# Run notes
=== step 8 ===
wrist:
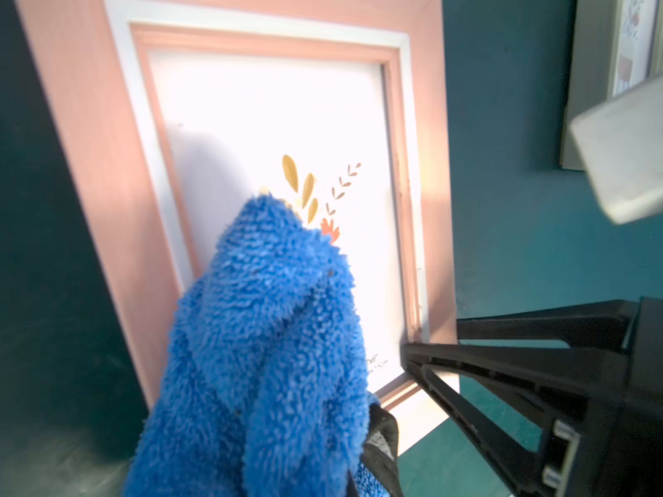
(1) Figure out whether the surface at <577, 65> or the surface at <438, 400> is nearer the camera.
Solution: The surface at <438, 400>, it seems.
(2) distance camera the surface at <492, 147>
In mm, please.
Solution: Approximately 189 mm.
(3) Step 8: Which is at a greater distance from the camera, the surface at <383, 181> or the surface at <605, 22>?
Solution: The surface at <605, 22> is farther.
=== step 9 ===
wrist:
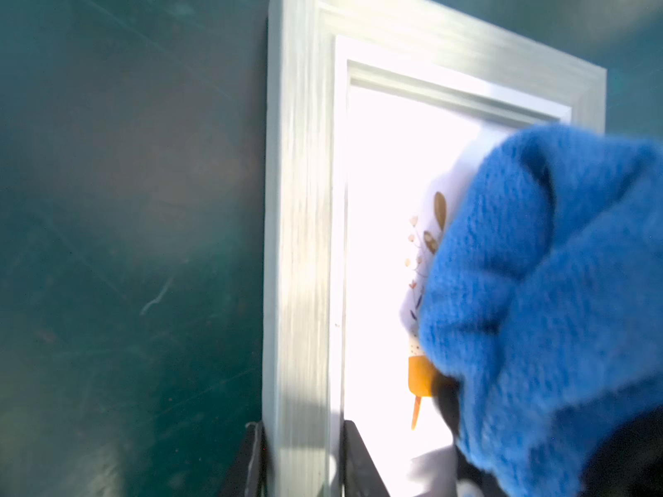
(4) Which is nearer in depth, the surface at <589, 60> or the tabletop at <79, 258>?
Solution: It looks like the tabletop at <79, 258> is nearer.
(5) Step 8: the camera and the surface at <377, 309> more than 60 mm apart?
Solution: Yes
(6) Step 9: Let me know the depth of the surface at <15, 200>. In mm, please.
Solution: Roughly 66 mm.
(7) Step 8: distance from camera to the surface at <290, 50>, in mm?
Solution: Close to 103 mm.
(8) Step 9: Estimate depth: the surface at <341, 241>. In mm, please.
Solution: Maybe 92 mm.
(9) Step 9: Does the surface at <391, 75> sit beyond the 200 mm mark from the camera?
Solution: No
